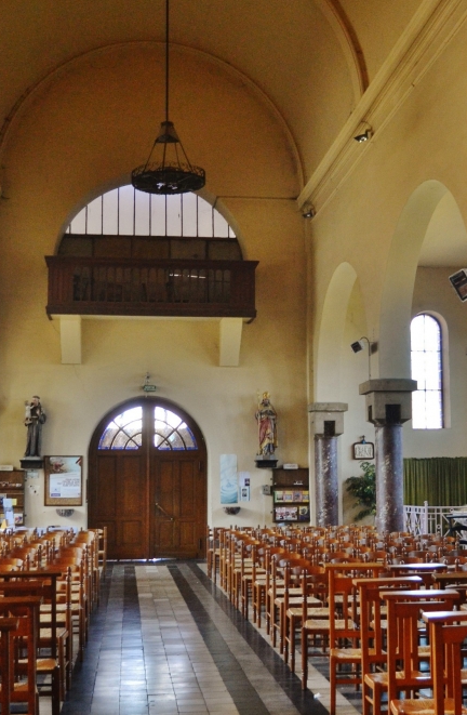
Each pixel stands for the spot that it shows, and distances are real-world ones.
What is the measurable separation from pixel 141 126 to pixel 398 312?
329 inches

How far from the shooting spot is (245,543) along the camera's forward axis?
1234 centimetres

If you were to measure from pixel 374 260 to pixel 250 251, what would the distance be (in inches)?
222

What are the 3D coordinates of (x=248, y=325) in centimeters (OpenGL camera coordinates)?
(32, 69, -2036)

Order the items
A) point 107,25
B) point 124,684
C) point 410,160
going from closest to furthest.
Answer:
point 124,684
point 410,160
point 107,25

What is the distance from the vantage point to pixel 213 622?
36.1ft

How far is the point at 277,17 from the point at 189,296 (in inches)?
215

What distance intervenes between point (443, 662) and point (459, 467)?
748 inches

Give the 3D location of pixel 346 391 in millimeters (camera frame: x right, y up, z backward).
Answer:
(2631, -784, -22062)

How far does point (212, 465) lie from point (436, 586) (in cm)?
1395

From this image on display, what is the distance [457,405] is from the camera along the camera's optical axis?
23.2 m

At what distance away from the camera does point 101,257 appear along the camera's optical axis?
18811 millimetres

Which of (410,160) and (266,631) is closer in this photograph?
(266,631)

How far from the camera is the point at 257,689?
290 inches

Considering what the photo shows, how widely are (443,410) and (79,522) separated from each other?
369 inches

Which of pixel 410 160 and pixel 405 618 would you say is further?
pixel 410 160

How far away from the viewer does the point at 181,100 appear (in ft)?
67.1

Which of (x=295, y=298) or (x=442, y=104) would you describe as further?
(x=295, y=298)

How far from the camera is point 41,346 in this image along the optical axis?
65.1 feet

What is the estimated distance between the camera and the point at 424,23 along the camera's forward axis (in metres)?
12.0

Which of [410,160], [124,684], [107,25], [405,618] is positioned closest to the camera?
[405,618]

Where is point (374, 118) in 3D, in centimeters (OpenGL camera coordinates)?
(218, 368, -1474)

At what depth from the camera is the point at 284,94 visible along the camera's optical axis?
19.5 metres
